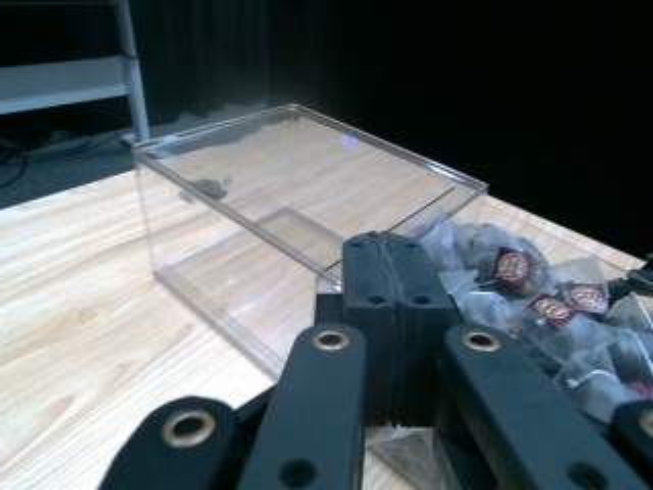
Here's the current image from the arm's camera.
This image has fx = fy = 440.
(1) Is it the case that pixel x=245, y=182 is closer to the camera than pixel x=364, y=282?
Solution: No.
(2) What's nearer the camera in this picture, pixel x=52, y=64 or pixel x=52, y=209?
Solution: pixel x=52, y=209
(3) Compared with pixel x=254, y=90, is pixel x=254, y=217 farther from the camera?
Solution: No.
(4) Let me know the depth of pixel x=243, y=131. [meters] Number only.
Solution: 0.356
